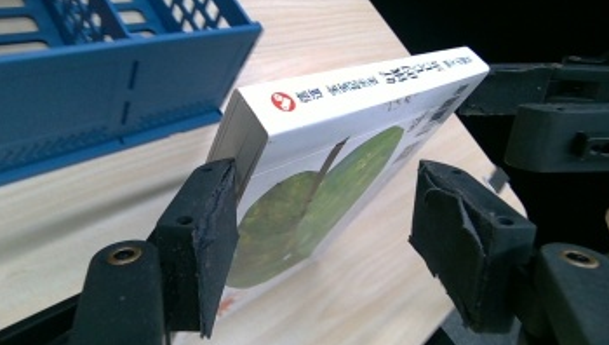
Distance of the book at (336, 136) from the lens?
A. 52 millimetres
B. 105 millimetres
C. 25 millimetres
B
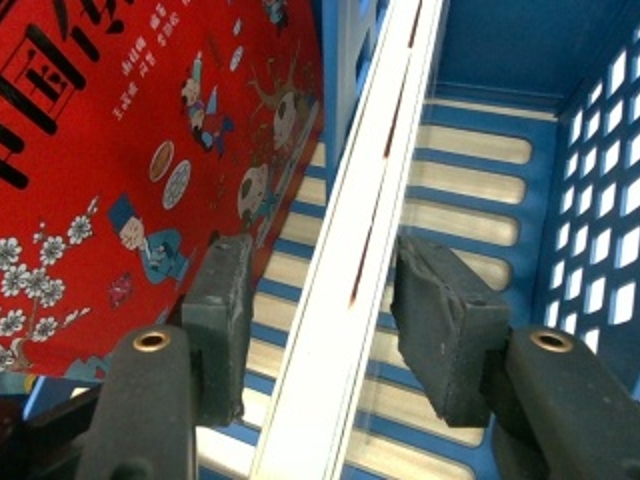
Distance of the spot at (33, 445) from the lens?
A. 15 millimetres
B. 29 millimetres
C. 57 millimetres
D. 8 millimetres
C
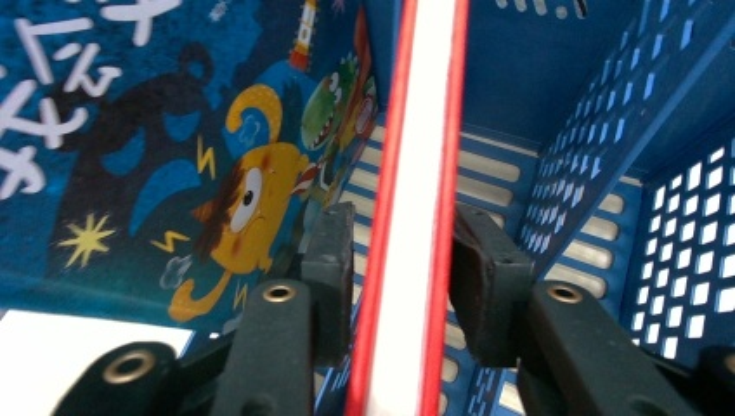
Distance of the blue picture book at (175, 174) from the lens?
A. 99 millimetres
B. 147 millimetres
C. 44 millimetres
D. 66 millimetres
B
